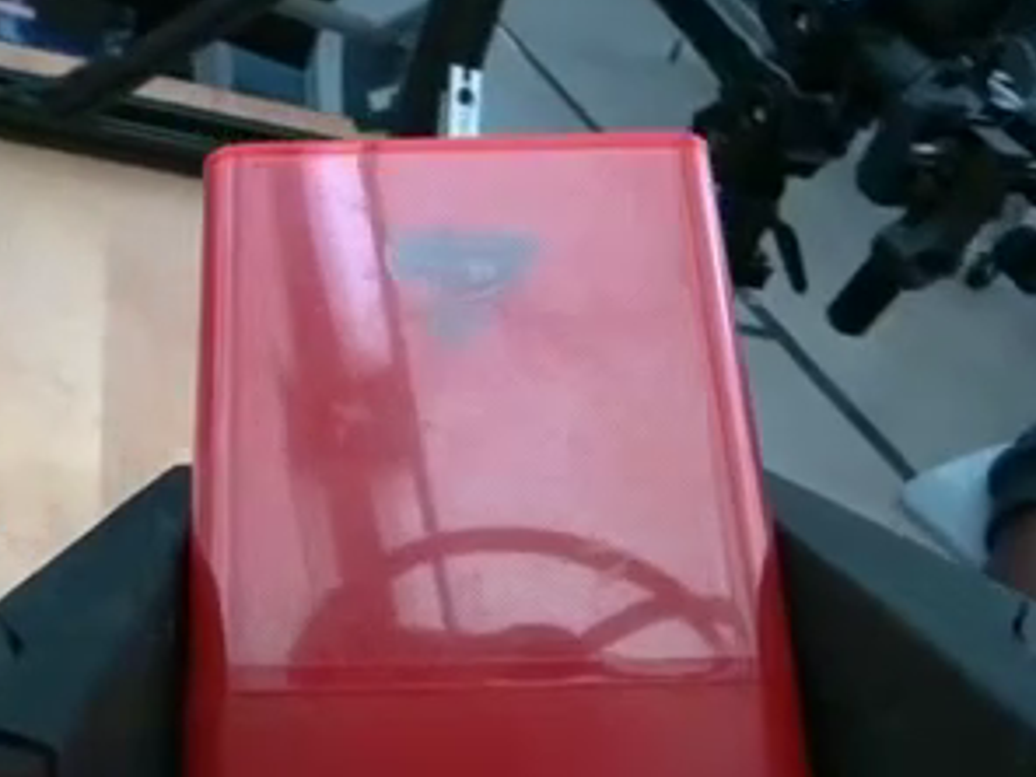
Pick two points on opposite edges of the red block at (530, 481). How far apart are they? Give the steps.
Real size ≈ 4.4 cm
Edges: (196, 486), (756, 478)
Size in pixels = √((756 − 196)² + (486 − 478)²) = 560 px
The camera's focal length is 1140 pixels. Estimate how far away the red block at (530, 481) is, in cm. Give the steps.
Depth = focal length × real size ÷ size in pixels = 1140 × 4.4 ÷ 560 = 9.0 cm
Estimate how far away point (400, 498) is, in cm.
8.7
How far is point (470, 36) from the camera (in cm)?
70.2
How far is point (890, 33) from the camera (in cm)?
70.0
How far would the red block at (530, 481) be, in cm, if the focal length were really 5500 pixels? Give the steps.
Depth = focal length × real size ÷ size in pixels = 5500 × 4.4 ÷ 560 = 43.2 cm
